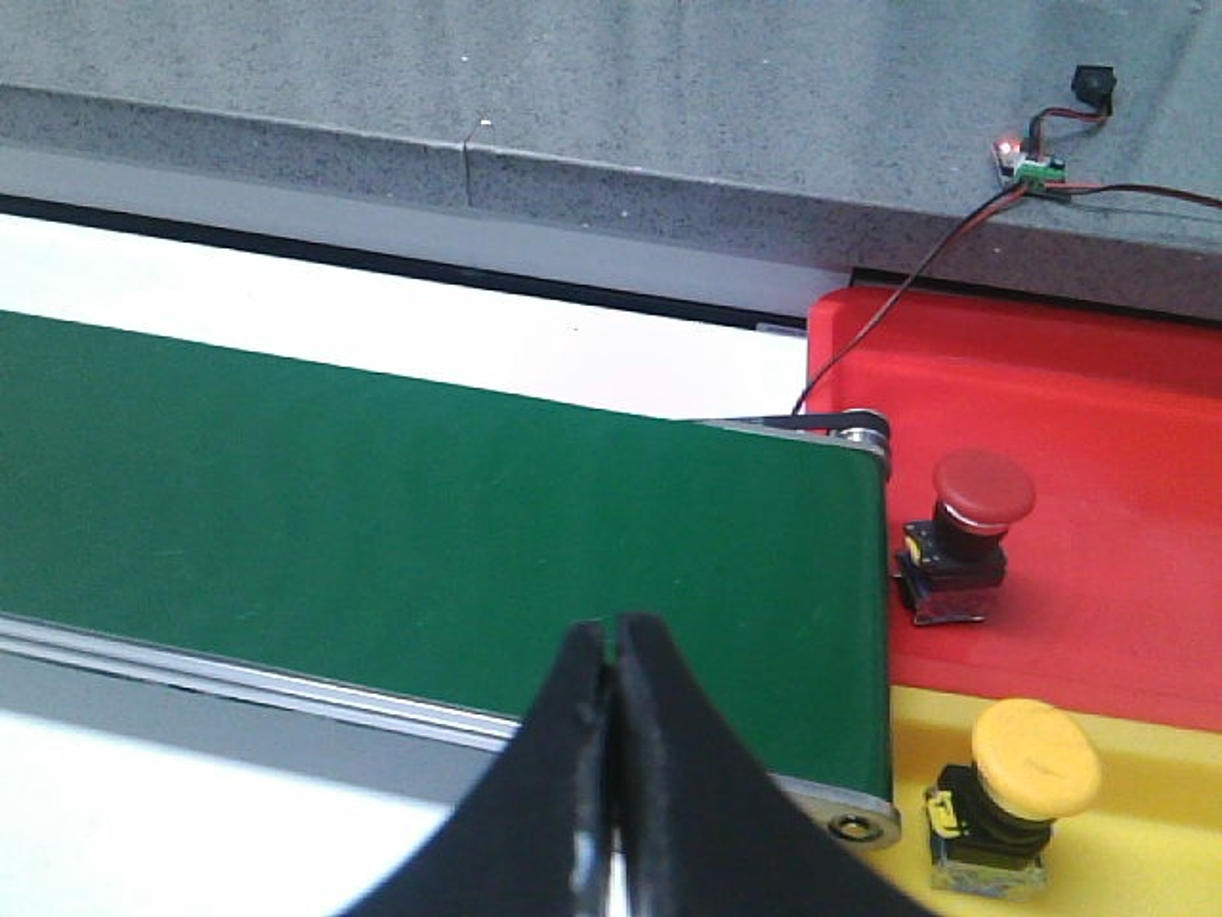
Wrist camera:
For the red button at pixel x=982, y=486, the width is 1.5in.
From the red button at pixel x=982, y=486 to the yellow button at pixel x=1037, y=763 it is 4.6in.
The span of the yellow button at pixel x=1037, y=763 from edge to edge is 1.4in.
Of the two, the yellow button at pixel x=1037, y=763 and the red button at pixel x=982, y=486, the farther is the red button.
